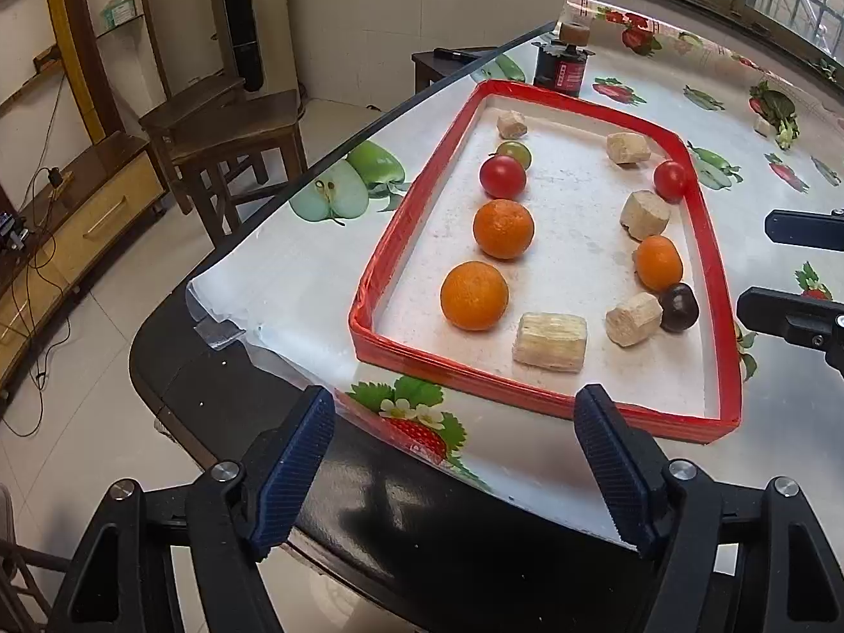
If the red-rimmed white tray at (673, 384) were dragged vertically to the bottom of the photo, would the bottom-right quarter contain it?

yes

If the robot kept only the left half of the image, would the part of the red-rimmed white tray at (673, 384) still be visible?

no

